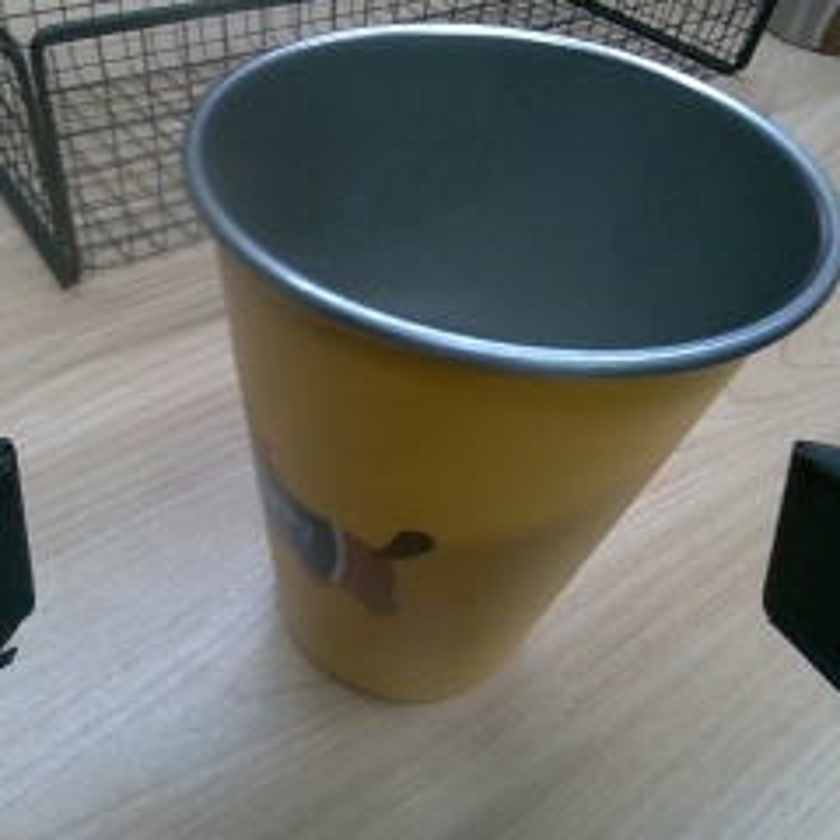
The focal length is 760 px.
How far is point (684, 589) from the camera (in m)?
0.188
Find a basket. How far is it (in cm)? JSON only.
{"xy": [71, 78], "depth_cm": 35.5}
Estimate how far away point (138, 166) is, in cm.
30.4
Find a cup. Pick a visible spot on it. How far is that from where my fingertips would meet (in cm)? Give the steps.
Where the fingertips would meet: pixel (387, 471), depth: about 11.4 cm
Cup: pixel (526, 229), depth: about 14.6 cm
Forward = object depth - fingertip depth = 14.6 - 11.4 = 3.2 cm
Right of the fingertips: about 3.0 cm
Down from the fingertips: about -4.4 cm
Total distance = sqrt(forward^2 + right^2 + down^2) = sqrt(3.2^2 + 3.0^2 + (-4.4)^2) = 6.2 cm
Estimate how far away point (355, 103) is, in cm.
13.0
